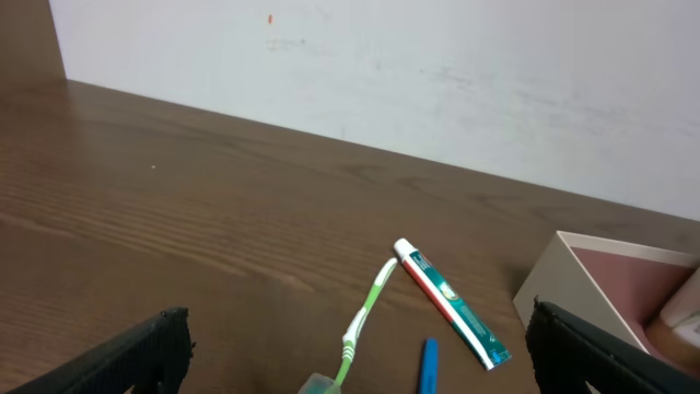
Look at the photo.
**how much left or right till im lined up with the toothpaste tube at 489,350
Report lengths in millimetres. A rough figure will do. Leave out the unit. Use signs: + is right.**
113

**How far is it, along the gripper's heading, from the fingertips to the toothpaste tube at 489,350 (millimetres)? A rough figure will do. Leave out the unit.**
135

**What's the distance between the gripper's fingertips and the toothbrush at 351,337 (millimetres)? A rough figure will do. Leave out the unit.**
197

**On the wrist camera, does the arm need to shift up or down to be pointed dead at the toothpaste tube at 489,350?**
down

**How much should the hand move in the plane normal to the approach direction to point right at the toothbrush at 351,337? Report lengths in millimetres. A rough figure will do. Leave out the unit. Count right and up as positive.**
[-1, -148]

